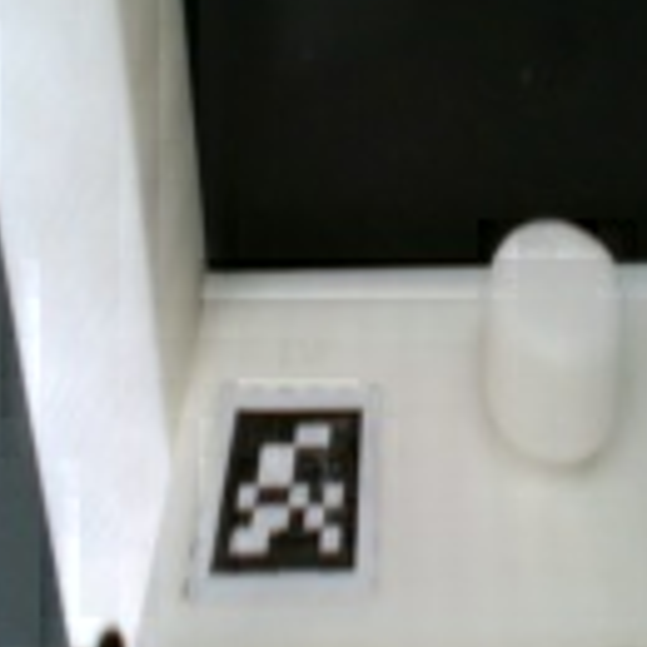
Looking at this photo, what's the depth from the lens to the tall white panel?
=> 4.0 inches
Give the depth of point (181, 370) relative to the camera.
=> 4.9 inches
